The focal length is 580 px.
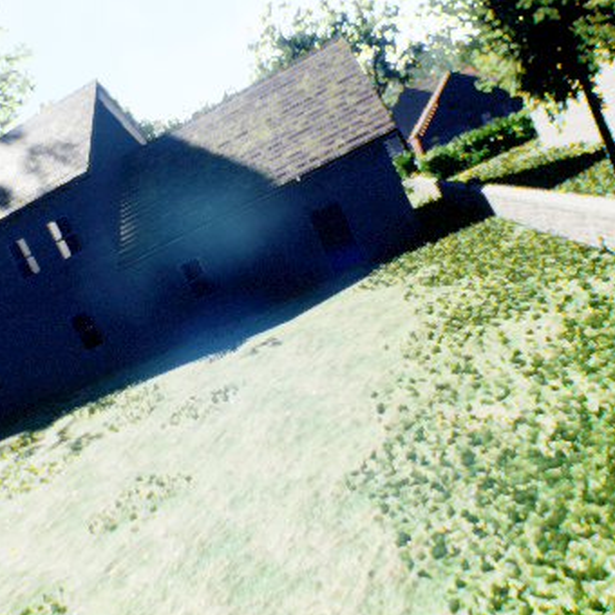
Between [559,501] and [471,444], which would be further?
[471,444]

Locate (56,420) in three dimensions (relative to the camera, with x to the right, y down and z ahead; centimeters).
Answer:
(-737, 330, 1617)

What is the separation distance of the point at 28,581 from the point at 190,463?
2.54 metres

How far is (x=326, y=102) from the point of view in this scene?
20.8 m

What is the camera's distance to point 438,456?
18.7ft

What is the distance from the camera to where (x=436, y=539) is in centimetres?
452

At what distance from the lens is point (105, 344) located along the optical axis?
69.8 ft

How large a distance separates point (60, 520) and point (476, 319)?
6860 mm

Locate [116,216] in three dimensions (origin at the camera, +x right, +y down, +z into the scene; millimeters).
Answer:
(-7500, -3578, 21603)

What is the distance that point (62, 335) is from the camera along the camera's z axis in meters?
21.4

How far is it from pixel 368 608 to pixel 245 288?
1660 centimetres

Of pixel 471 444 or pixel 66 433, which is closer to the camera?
pixel 471 444

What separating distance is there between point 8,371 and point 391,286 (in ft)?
53.7

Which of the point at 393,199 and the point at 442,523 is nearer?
the point at 442,523

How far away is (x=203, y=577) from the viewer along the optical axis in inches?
211

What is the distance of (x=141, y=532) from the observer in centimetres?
681

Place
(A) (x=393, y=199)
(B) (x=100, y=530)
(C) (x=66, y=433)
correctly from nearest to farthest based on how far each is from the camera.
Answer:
1. (B) (x=100, y=530)
2. (C) (x=66, y=433)
3. (A) (x=393, y=199)

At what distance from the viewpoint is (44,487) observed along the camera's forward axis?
10240 mm

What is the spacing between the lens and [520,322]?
27.1ft

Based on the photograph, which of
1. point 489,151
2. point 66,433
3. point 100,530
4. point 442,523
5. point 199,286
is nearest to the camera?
point 442,523

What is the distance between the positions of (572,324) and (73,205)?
17752 mm

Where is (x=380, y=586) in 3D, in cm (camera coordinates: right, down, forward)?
(49, 201, 437)

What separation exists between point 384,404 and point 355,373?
178 cm
